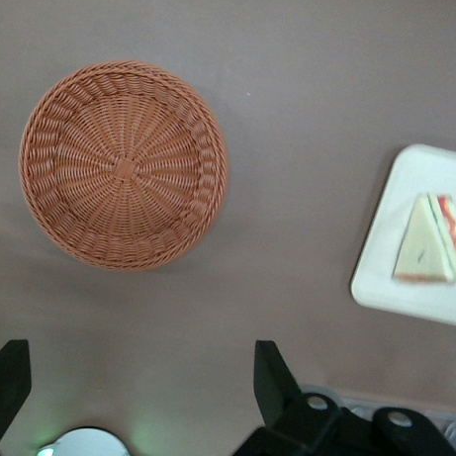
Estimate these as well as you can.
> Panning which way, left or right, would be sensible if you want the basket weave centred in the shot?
left
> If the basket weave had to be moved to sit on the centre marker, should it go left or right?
right
